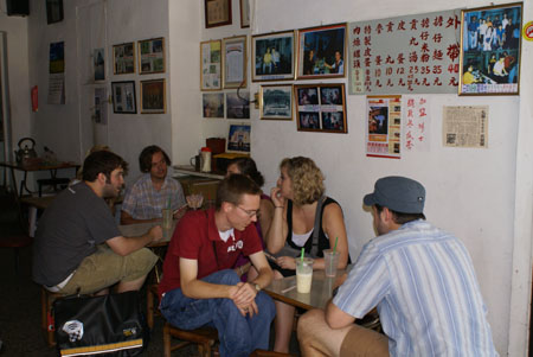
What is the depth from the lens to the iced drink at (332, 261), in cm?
300.0
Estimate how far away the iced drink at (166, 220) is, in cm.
420.0
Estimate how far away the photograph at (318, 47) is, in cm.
346.1
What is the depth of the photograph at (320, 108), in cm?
349.6
